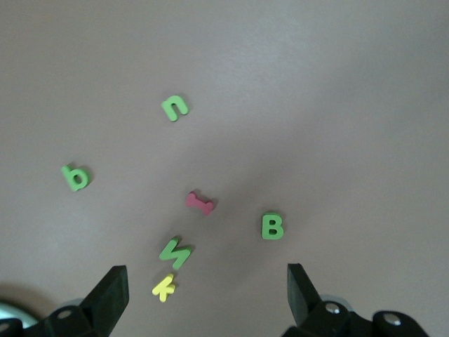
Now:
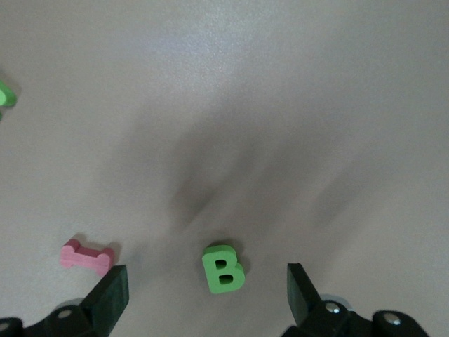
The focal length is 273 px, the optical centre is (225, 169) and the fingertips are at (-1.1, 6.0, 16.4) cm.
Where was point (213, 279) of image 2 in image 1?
[265, 231]
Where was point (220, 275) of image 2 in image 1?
[270, 228]
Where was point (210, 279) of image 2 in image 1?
[264, 230]
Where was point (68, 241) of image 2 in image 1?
[191, 192]
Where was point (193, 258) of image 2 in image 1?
[256, 216]
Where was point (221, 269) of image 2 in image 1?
[271, 225]
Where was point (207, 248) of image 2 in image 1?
[265, 212]
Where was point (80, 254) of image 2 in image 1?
[198, 200]
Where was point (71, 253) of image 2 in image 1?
[193, 198]
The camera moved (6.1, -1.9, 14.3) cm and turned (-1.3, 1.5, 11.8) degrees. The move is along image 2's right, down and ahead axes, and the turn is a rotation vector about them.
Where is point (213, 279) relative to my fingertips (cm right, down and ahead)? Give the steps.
Match in image 1: (265, 231)
Lens distortion: small
Corrected for the turn = (265, 231) rotated by (1.3, -1.5, -11.8) degrees = (269, 216)
Parallax in y = 216 - 279 = -63 px
Pixels from centre = 216 - 169 = 47 px
Depth = (focal length × move down - pixels from centre × move ahead) / parallax = (273 × (-1.9) - 47 × 14.3) / (-63) = (-518.7 - 672.1) / (-63) = -1190.8 / (-63) = 18.9 cm
Right of the camera = (x - centre x) × depth / focal length = (213 - 225) × 18.9 / 273 = -0.8 cm
Down from the camera = (y - centre y) × depth / focal length = (279 - 169) × 18.9 / 273 = 7.6 cm
From the fingertips = (right, down, depth) - fingertips = (-0.8, 7.6, 18.9) - (-1.1, 6.0, 16.4) = (0.3, 1.6, 2.5) cm
If I closed now, would that point be between the fingertips? no
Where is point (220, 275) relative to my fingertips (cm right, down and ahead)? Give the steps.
Match in image 1: (270, 228)
Lens distortion: small
Corrected for the turn = (270, 228) rotated by (1.3, -1.5, -11.8) degrees = (273, 212)
Parallax in y = 212 - 275 = -63 px
Pixels from centre = 212 - 169 = 43 px
Depth = (focal length × move down - pixels from centre × move ahead) / parallax = (273 × (-1.9) - 43 × 14.3) / (-63) = (-518.7 - 614.9) / (-63) = -1133.6 / (-63) = 18.0 cm
Right of the camera = (x - centre x) × depth / focal length = (220 - 225) × 18.0 / 273 = -0.3 cm
Down from the camera = (y - centre y) × depth / focal length = (275 - 169) × 18.0 / 273 = 7.0 cm
From the fingertips = (right, down, depth) - fingertips = (-0.3, 7.0, 18.0) - (-1.1, 6.0, 16.4) = (0.8, 1.0, 1.6) cm
If I closed now, would that point be between the fingertips? maybe
